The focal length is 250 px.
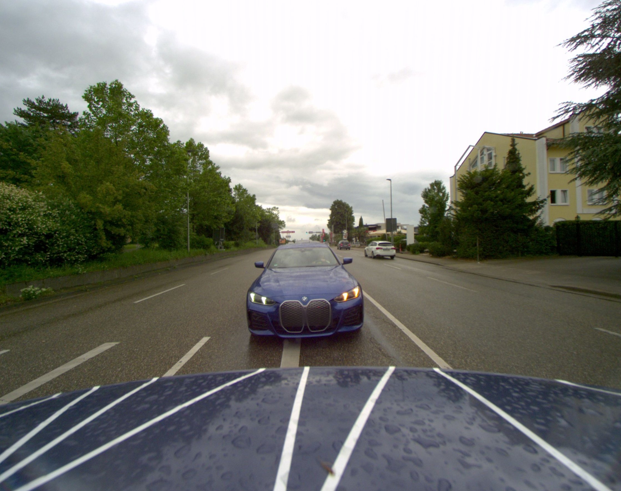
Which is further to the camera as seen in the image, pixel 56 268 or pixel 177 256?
pixel 177 256

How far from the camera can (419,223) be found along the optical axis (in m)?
44.9

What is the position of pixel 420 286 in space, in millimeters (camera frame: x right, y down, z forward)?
(3770, 1408, 8751)

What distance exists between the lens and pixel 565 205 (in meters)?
24.9

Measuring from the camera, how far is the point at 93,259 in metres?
12.4

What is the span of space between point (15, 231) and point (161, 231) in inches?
383

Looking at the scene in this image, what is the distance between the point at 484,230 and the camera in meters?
15.3

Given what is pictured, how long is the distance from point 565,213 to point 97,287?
3713 cm

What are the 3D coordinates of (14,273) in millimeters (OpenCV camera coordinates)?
(-9421, 877, 7905)

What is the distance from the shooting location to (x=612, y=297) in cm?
695

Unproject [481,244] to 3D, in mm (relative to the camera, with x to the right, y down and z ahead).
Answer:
(10583, -92, 15728)

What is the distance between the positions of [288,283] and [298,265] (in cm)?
272

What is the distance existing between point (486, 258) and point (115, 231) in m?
20.0

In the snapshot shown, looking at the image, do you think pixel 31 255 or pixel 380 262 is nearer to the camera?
pixel 31 255

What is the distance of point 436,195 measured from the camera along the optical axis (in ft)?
140

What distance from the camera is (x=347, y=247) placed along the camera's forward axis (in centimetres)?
4156

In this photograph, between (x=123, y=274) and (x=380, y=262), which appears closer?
(x=123, y=274)

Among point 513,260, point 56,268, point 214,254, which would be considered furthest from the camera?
point 214,254

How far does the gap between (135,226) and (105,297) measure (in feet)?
14.9

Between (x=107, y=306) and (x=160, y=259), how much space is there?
867cm

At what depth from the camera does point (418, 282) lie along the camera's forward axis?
9750 millimetres

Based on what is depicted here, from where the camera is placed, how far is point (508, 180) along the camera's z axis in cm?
1723

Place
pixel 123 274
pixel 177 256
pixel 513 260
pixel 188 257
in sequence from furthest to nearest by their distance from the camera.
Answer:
pixel 188 257 > pixel 177 256 > pixel 513 260 > pixel 123 274
